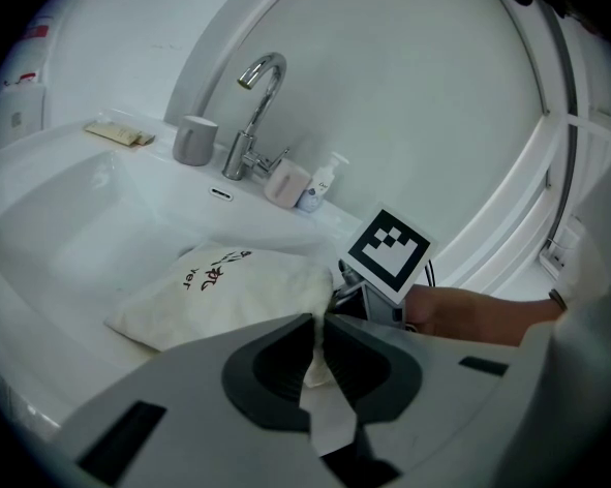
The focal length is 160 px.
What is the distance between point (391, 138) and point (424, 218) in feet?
1.57

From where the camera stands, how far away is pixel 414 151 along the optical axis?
496 mm

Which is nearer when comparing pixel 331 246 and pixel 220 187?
pixel 220 187

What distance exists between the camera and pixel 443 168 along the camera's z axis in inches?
21.00

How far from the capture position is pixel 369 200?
62.4cm

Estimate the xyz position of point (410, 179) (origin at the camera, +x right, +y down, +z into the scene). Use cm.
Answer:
(46.3, -28.4, 57.1)

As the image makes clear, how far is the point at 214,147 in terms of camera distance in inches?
12.91

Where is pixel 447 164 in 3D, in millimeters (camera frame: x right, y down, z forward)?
(667, -373, 523)

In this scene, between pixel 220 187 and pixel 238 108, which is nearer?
pixel 220 187

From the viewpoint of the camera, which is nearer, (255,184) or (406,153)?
(255,184)

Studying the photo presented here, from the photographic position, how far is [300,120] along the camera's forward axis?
0.43 metres

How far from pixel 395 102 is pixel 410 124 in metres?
0.11

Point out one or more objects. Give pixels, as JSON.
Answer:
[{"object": "cloth bag", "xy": [223, 293]}]

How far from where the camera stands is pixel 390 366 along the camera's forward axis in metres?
0.05

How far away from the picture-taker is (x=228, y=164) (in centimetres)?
31.5

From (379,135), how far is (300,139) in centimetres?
29.5

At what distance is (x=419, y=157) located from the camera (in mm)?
511

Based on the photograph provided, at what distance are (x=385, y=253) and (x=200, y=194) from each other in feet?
1.21
